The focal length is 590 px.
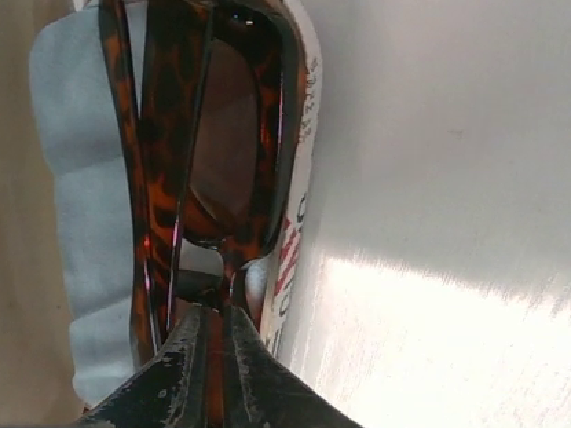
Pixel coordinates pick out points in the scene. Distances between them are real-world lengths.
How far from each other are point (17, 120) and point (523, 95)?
0.346 ft

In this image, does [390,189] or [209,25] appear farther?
[390,189]

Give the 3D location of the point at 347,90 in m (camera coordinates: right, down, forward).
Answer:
(0.013, -0.027, 0.135)

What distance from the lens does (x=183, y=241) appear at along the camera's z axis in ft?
0.456

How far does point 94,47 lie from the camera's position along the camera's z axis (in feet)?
0.393

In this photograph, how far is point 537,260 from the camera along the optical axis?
129mm

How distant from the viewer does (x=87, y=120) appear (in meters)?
0.126

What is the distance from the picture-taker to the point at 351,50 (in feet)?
0.430

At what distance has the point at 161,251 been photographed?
0.134 metres

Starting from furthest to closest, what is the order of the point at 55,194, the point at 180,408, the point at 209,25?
the point at 55,194, the point at 209,25, the point at 180,408

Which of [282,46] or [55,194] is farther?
[55,194]

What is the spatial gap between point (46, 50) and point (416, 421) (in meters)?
0.133

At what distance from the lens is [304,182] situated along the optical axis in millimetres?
137

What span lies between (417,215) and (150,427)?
85 millimetres

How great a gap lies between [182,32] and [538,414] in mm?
119

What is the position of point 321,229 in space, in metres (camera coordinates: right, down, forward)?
(0.009, 0.004, 0.154)

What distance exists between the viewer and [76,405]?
173mm

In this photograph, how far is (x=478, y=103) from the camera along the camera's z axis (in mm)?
123

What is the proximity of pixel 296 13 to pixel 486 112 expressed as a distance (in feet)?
0.139

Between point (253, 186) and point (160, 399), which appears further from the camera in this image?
point (253, 186)

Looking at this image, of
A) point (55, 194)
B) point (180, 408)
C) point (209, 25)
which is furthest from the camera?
point (55, 194)

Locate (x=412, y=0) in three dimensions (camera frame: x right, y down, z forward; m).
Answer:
(0.024, -0.041, 0.121)

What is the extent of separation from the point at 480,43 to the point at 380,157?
32mm
